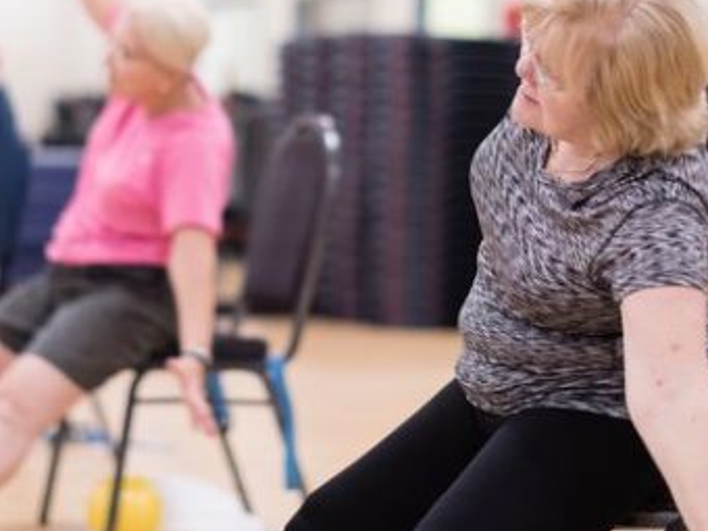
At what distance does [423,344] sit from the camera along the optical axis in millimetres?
9180

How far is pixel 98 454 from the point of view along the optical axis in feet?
17.8

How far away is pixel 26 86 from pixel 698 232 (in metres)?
12.1

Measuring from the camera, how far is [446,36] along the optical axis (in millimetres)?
10113

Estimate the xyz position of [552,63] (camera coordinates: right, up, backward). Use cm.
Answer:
(21, 21, -205)

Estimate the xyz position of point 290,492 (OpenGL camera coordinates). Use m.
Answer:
(-0.15, -0.55, -4.73)

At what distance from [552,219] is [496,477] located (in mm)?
287

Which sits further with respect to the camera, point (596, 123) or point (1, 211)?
point (1, 211)

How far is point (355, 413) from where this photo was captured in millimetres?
6512

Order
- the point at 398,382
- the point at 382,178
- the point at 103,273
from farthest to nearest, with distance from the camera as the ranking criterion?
the point at 382,178, the point at 398,382, the point at 103,273

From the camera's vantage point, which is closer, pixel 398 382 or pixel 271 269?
pixel 271 269

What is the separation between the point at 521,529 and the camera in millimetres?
2021

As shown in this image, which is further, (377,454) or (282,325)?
(282,325)

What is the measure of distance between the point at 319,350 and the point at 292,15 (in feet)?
16.5

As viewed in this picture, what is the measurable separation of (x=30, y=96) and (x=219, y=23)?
1518mm

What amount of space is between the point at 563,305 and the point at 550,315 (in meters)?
0.03

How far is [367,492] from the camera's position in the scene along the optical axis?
224cm

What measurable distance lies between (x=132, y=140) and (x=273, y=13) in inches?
379

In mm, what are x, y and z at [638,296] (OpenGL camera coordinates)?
(286, -31, -1984)

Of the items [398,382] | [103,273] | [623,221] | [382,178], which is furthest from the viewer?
[382,178]

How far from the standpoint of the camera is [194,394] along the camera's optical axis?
3439mm

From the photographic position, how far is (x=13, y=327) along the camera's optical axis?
3.98 metres

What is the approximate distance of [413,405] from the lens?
6.88 meters
